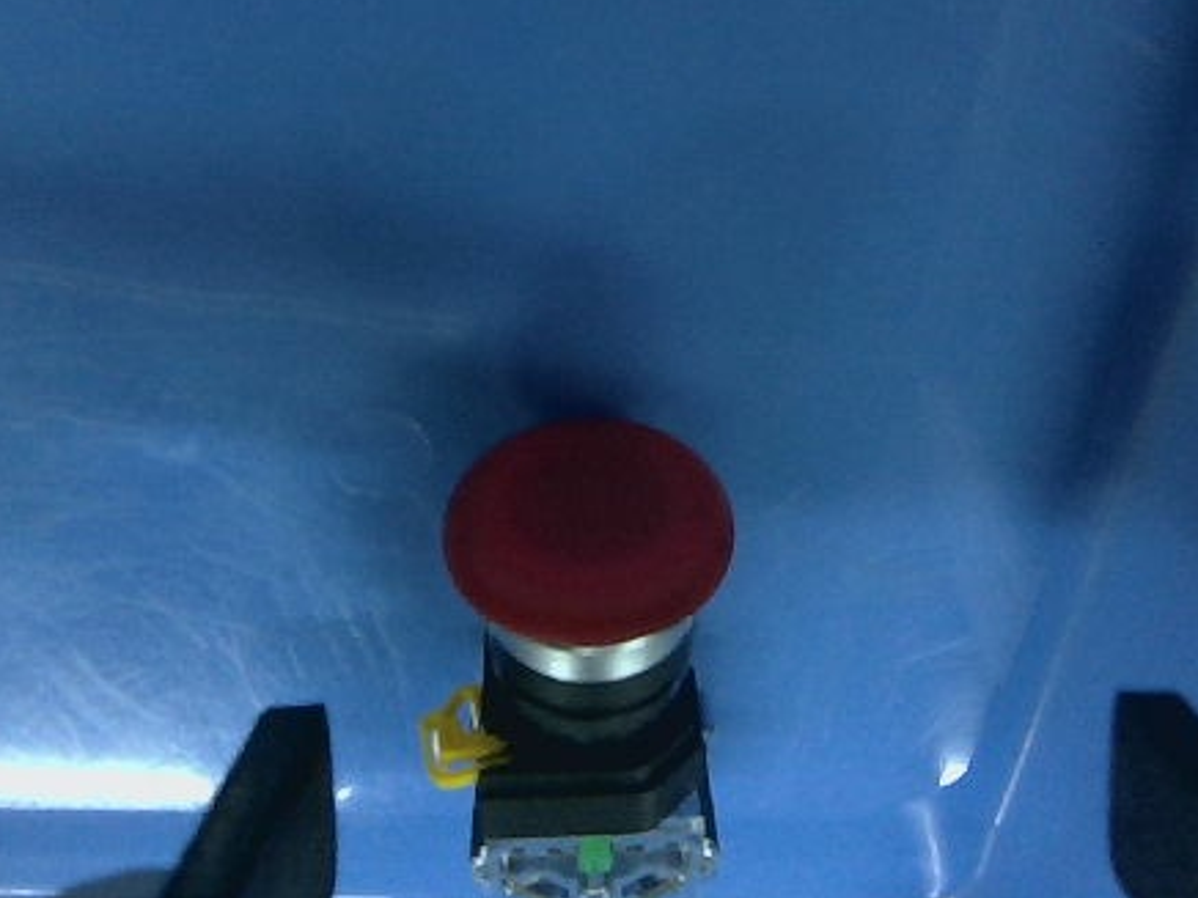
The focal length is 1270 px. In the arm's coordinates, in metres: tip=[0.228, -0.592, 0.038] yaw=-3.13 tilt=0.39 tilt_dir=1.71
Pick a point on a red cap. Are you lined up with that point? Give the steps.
Red cap: at (589, 531)
Going straight down, the gripper lands at: (700, 655)
Offset right in the image ≈ -0.014 m
Offset up in the image ≈ 0.017 m
Image right, in the arm's axes = (cos(yaw), sin(yaw)) = (cos(-3.13), sin(-3.13)) = (-1.000, -0.012)
Image up, in the arm's axes = (-sin(yaw), cos(yaw)) = (0.012, -1.000)
Move = offset right * image right + offset up * image up = -0.014 * (-1.000, -0.012) + 0.017 * (0.012, -1.000) = (0.014, -0.017) m
Goal = tip + move = (0.228, -0.592) + (0.014, -0.017) = (0.242, -0.609) m
Length of the move = sqrt(0.014^2 + (-0.017)^2) = 0.022 m
Lined up (within 0.02 m)? 0.022 >= 0.02, so no
